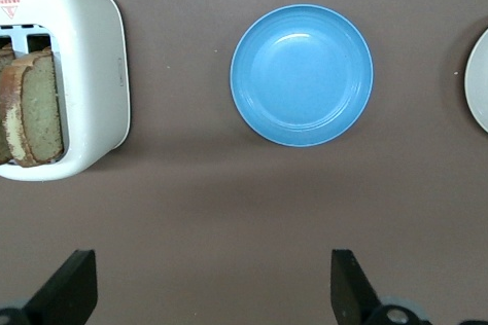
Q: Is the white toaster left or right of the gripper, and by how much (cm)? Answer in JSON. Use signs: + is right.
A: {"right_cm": -15.4}
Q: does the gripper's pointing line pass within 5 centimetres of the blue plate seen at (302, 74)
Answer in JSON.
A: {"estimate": false}
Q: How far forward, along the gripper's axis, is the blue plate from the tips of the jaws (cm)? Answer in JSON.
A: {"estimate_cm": 41.5}
